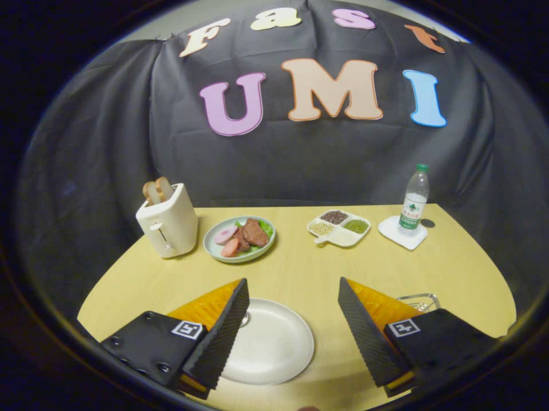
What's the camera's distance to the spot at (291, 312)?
26.4 cm.

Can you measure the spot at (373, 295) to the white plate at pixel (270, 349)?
23.9 cm.

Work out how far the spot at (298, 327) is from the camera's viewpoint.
24.2 cm.

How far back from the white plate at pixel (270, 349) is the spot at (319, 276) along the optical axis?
15.1 cm.

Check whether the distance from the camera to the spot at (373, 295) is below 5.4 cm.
Nope.

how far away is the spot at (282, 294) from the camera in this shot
33.5 cm.

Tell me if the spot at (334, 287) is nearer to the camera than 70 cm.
Yep.

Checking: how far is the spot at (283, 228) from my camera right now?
57.0 cm.

